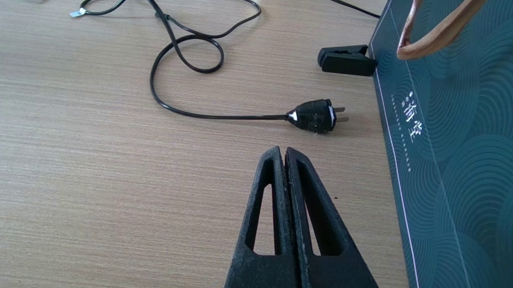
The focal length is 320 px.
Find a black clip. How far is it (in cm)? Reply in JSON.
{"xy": [346, 60], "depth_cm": 27.4}
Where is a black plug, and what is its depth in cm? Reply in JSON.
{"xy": [314, 115], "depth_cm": 24.2}
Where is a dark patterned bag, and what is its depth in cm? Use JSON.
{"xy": [482, 163], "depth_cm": 15.5}
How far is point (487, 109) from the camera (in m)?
0.154
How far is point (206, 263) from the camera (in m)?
0.202
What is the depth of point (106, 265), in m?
0.199
